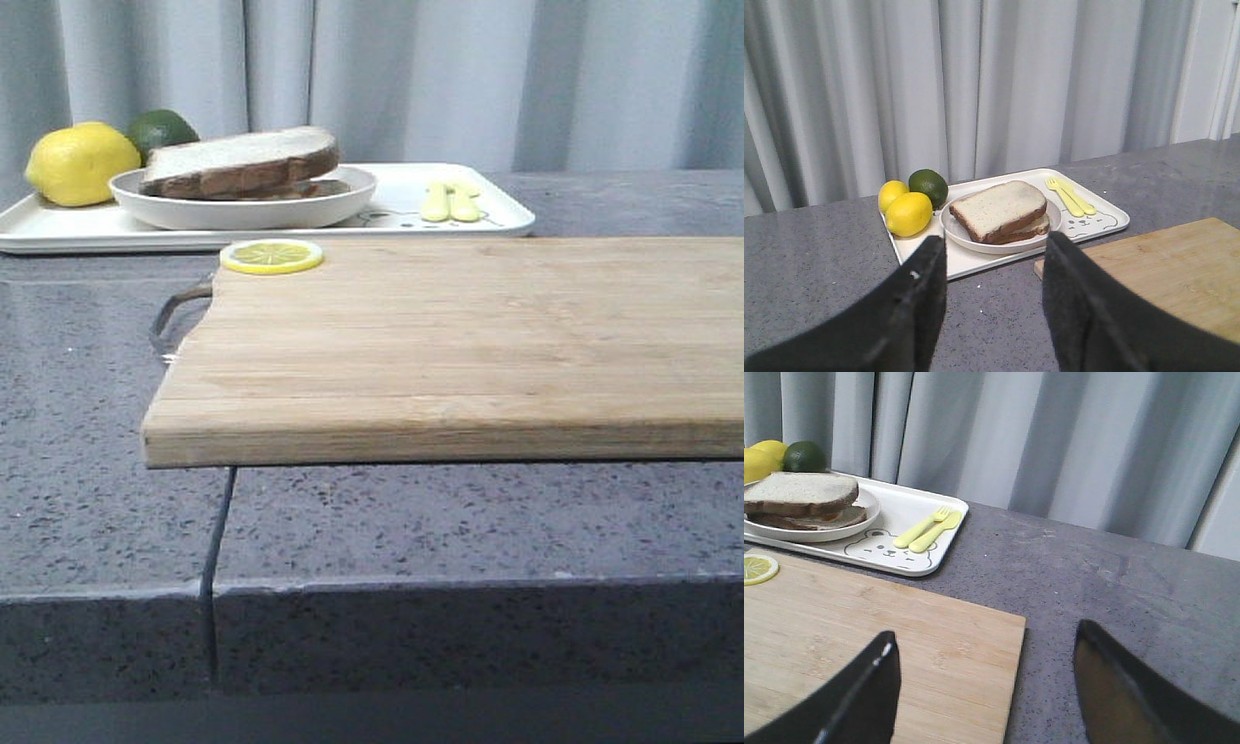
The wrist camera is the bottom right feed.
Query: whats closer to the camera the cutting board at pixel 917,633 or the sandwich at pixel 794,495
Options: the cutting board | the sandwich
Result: the cutting board
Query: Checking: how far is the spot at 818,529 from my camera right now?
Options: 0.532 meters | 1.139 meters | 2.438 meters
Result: 0.532 meters
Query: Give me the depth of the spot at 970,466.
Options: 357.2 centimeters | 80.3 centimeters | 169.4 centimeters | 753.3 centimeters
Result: 80.3 centimeters
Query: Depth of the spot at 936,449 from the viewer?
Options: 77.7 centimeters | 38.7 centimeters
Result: 77.7 centimeters
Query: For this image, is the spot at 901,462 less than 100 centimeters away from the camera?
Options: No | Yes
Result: Yes
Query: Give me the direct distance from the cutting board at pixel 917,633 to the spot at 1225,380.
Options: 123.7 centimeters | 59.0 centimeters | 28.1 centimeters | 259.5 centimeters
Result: 59.0 centimeters
